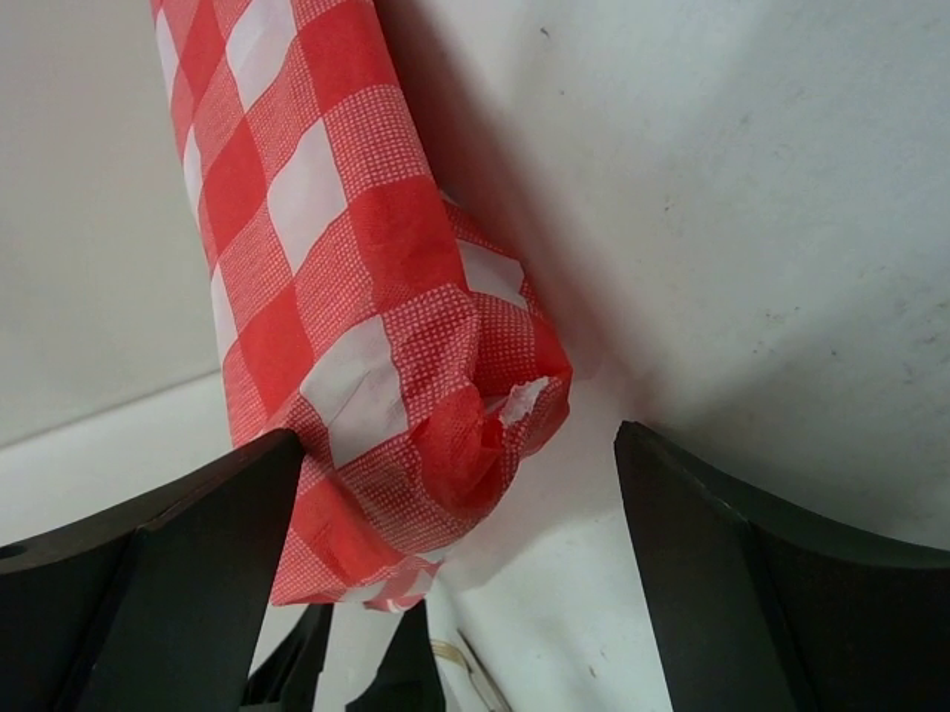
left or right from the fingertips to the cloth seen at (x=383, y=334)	Left
